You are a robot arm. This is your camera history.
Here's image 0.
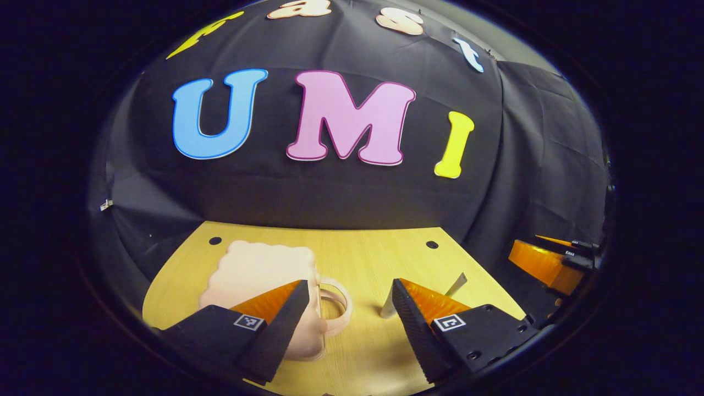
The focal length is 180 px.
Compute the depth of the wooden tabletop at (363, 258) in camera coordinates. 22.0 inches.
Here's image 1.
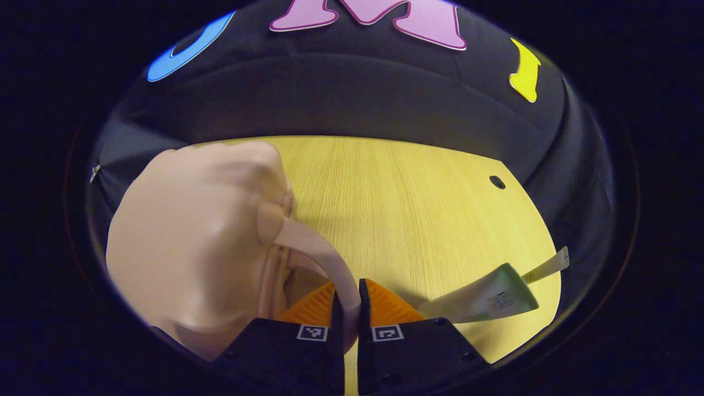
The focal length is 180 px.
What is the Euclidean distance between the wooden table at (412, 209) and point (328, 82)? 12.6 inches.
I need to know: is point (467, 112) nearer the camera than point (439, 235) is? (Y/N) N.
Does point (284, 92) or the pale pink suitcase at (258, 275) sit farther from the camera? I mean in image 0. Point (284, 92).
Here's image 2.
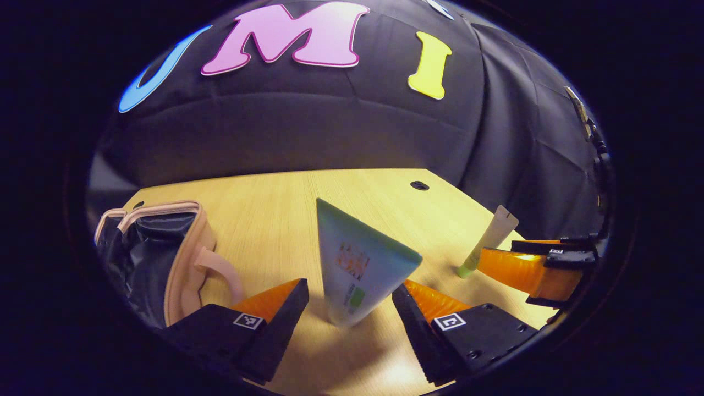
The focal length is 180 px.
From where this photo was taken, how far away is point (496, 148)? 19.4 inches.
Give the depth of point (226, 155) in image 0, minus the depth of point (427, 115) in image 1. 3.7 inches.
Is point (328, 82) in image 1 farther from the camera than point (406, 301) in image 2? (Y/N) Y.
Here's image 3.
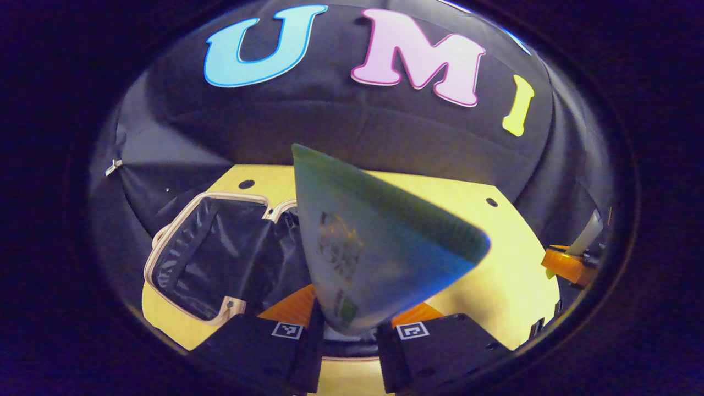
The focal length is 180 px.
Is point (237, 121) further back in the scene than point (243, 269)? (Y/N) Y.
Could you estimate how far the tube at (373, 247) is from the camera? 2.0 inches.
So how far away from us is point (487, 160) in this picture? 19.9 inches.
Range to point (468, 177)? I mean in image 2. 25.8 inches.
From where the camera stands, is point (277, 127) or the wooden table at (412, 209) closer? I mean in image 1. The wooden table at (412, 209).
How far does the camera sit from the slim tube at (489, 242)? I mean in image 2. 6.3 inches.
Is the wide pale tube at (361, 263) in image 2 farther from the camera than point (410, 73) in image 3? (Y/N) N.
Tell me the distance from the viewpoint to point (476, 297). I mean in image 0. 14.7 inches.
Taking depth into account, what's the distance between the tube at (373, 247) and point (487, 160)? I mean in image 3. 27.7 inches.
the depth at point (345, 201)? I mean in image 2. 14.3 inches.
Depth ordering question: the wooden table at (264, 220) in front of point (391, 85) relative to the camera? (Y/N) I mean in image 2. Y.
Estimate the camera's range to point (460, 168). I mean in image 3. 21.5 inches.
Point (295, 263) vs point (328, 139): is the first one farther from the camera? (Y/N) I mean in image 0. N.
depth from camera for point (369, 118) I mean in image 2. 16.1 inches.
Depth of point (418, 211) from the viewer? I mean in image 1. 11.0 inches.
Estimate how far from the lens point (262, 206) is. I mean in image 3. 13.7 inches.
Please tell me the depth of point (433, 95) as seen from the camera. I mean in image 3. 13.7 inches.
